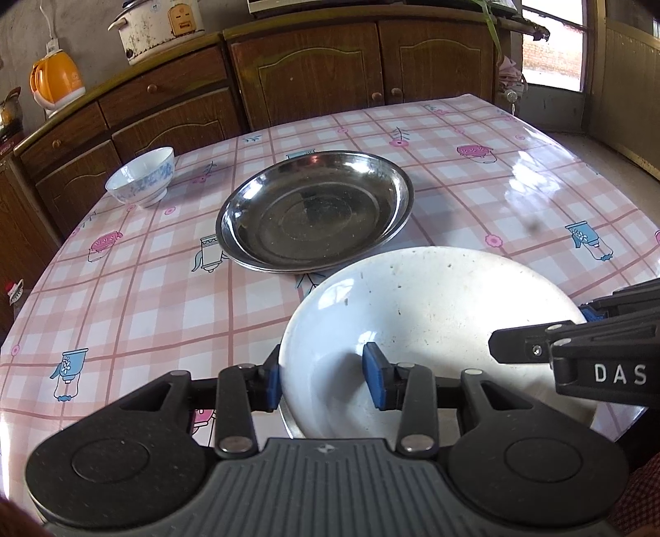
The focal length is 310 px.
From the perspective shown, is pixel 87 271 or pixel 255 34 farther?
pixel 255 34

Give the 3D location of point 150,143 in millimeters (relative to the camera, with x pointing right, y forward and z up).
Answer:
(-486, 681, 375)

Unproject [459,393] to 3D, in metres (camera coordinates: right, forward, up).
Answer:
(0.043, 0.089, -0.037)

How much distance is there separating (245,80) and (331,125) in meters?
0.31

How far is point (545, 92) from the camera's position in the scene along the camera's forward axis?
129.7 centimetres

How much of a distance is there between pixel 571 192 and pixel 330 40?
2.078 ft

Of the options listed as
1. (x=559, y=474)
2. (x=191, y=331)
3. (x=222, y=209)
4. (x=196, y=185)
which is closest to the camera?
(x=559, y=474)

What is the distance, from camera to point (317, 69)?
63.8 cm

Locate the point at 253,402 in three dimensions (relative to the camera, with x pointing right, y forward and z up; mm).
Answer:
(-26, 101, -43)

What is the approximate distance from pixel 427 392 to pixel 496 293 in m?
0.11

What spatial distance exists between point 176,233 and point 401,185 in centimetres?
28.3

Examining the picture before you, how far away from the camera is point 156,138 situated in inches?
26.58

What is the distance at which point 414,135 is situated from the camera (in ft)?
1.54

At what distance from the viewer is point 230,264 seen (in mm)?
309

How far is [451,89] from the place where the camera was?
27.90 inches

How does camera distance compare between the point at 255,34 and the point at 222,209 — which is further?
the point at 255,34

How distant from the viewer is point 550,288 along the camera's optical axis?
13.5 centimetres

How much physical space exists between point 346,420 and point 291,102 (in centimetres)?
76.7

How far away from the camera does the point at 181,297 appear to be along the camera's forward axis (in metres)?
0.29

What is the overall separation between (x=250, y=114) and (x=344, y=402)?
764mm

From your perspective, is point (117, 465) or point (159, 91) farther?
point (159, 91)

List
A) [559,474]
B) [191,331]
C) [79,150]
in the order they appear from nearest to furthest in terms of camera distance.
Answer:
[559,474], [191,331], [79,150]

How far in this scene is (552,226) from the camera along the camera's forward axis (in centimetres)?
27.8
